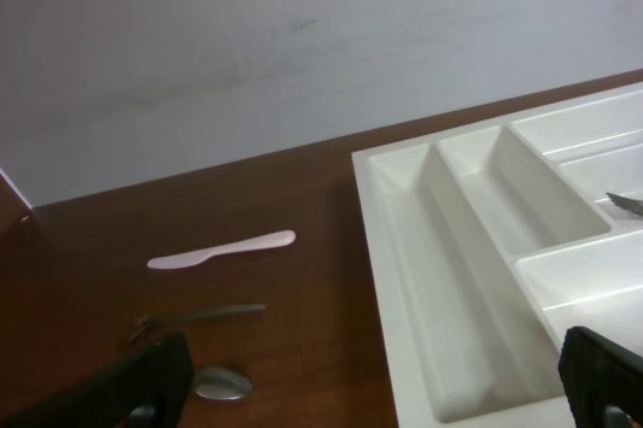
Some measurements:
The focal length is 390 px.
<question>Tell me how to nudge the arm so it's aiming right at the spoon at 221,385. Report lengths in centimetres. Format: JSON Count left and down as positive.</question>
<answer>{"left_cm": 11.3, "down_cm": 16.3}</answer>
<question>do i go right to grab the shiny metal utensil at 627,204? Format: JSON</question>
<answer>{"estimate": true}</answer>
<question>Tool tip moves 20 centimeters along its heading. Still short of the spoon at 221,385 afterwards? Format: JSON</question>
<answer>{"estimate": false}</answer>
